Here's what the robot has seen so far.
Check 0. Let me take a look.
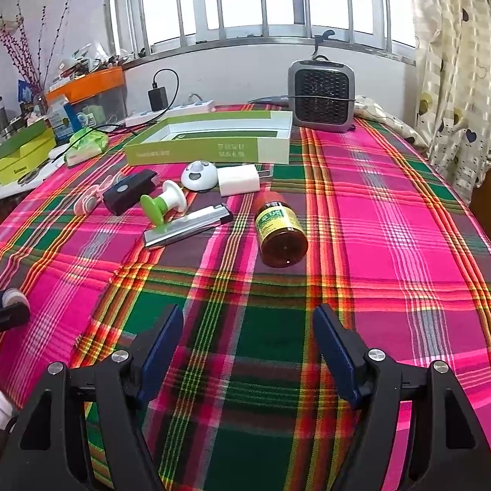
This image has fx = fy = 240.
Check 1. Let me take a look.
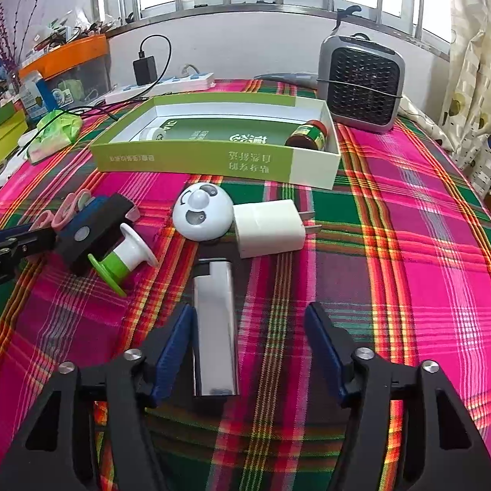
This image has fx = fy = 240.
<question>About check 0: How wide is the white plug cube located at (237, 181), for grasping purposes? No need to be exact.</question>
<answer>4 cm</answer>
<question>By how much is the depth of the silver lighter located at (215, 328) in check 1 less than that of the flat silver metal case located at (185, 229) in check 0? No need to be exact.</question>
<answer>8 cm</answer>
